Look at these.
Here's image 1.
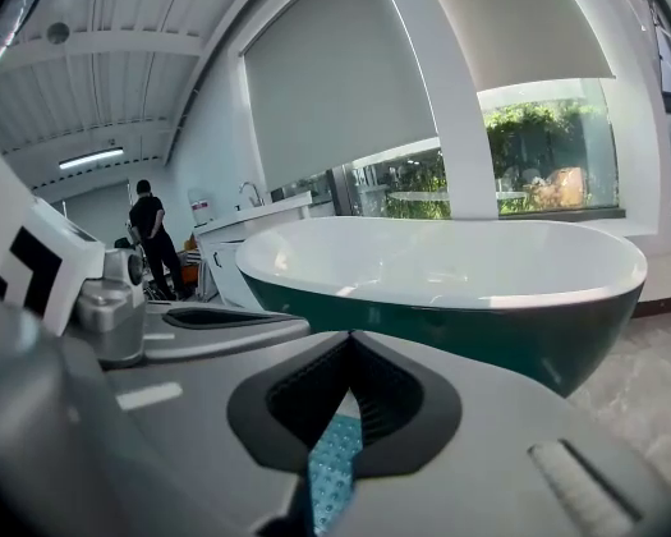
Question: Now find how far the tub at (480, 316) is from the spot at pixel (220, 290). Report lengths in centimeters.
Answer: Looks like 186.3 centimeters.

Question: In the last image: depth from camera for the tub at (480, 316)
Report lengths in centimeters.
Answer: Somewhere near 24.8 centimeters.

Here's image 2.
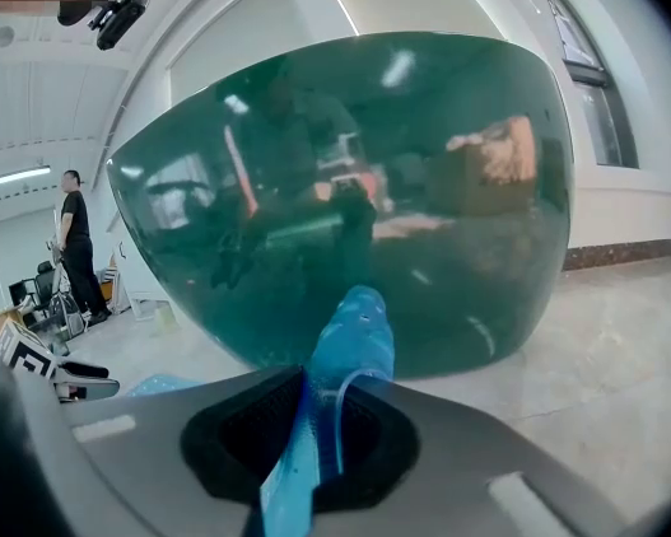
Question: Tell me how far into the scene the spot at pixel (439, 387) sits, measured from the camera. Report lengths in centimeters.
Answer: 29.9 centimeters or so.

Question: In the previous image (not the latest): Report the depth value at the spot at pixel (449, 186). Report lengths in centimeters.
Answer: It's about 71.1 centimeters away.

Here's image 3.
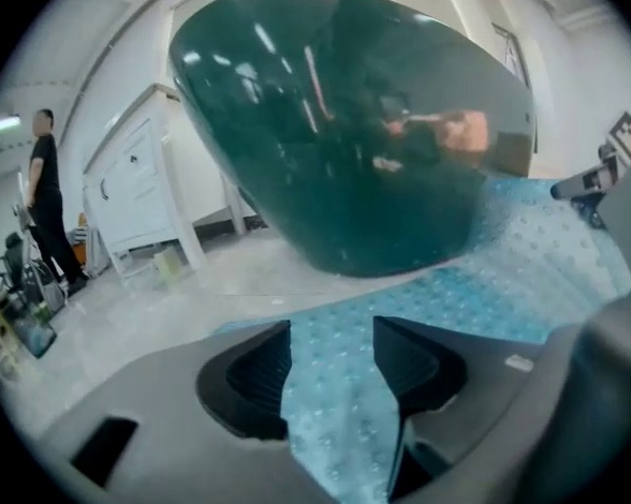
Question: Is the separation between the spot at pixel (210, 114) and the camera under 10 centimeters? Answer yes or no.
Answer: No.

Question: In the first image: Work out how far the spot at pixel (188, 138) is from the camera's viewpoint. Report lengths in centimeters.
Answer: 216.8 centimeters from the camera.

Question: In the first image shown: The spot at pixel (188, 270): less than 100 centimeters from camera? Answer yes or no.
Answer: No.

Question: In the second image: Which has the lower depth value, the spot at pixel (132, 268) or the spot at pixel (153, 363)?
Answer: Going with the spot at pixel (153, 363).

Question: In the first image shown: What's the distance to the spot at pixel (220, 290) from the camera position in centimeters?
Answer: That's 162.7 centimeters.

